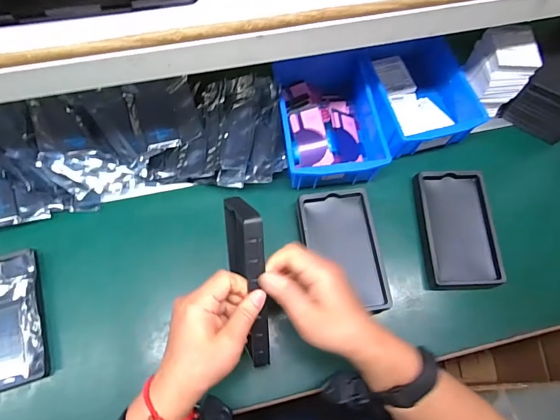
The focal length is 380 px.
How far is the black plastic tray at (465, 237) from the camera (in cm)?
52.5
